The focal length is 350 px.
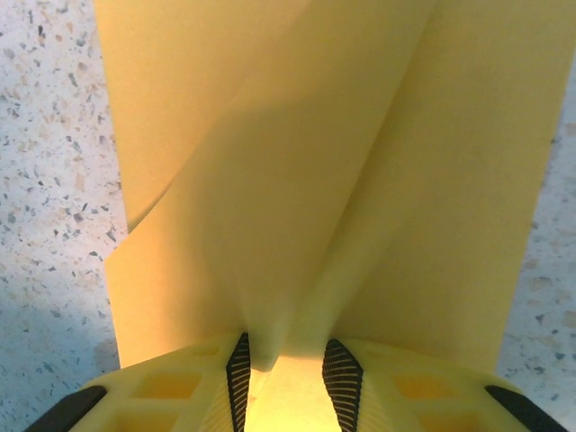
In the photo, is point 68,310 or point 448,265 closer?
point 448,265

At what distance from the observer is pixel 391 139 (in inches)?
2.84

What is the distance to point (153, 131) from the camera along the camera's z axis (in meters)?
0.089

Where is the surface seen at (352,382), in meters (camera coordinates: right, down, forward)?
(0.013, 0.034, 0.074)

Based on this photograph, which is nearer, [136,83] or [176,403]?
[176,403]

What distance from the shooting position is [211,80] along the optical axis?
8.0 cm

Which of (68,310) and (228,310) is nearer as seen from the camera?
(228,310)

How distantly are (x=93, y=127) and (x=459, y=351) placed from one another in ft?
0.354

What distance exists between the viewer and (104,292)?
0.362 feet

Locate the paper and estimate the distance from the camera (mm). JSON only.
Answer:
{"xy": [315, 180], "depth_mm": 80}

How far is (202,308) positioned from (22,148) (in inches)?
2.84

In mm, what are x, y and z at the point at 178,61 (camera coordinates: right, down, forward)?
(-26, -37, 81)

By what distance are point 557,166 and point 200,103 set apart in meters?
0.075

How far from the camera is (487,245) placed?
2.83 inches

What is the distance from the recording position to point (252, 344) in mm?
97

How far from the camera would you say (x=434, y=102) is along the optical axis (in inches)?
2.66

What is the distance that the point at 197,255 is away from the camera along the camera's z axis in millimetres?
95

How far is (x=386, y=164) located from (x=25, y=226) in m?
0.114
